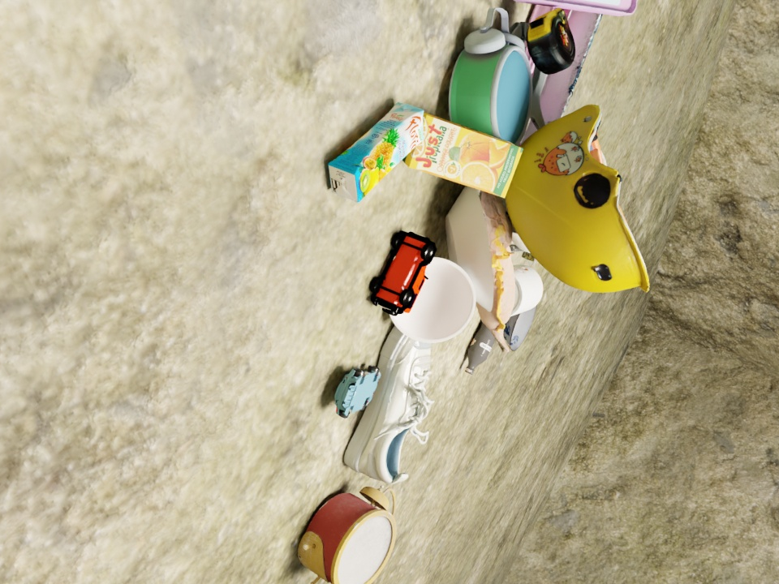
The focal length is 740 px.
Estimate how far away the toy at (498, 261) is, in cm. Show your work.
Edges: (499, 197), (497, 341)
Physical size ≈ 20.4 cm
Apparent size = √((499 - 497)² + (341 - 197)²) = 144 px
Distance from the camera = focal length · physical size / apparent size = 740 · 20.4 / 144 = 104.8 cm
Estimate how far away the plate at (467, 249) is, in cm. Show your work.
Edges: (466, 187), (479, 305)
Physical size ≈ 15.6 cm
Apparent size = √((479 - 466)² + (305 - 187)²) = 119 px
Distance from the camera = focal length · physical size / apparent size = 740 · 15.6 / 119 = 97.0 cm
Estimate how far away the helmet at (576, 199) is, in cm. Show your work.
Edges: (554, 120), (602, 293)
Physical size ≈ 22.4 cm
Apparent size = √((602 - 554)² + (293 - 120)²) = 180 px
Distance from the camera = focal length · physical size / apparent size = 740 · 22.4 / 180 = 92.1 cm
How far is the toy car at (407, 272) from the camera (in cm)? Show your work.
Edges: (421, 235), (384, 311)
Physical size ≈ 10.1 cm
Apparent size = √((421 - 384)² + (311 - 235)²) = 85 px
Distance from the camera = focal length · physical size / apparent size = 740 · 10.1 / 85 = 87.9 cm
